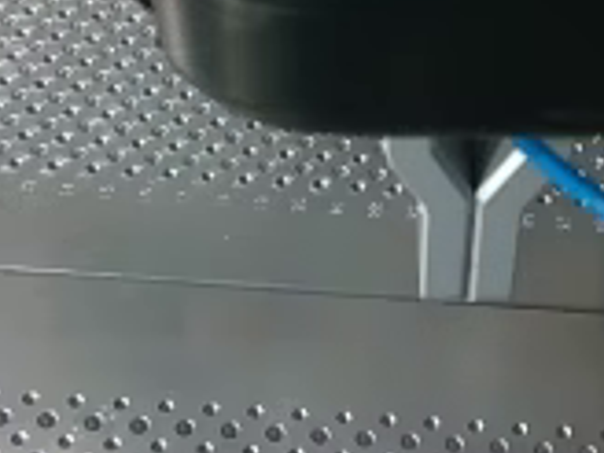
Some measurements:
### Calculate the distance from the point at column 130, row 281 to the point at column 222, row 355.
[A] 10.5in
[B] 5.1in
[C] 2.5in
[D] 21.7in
C

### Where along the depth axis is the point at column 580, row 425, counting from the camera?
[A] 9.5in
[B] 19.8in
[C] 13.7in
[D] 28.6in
B

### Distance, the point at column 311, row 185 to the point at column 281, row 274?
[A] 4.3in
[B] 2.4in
B

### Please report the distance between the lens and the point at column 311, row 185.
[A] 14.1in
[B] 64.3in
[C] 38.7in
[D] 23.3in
D

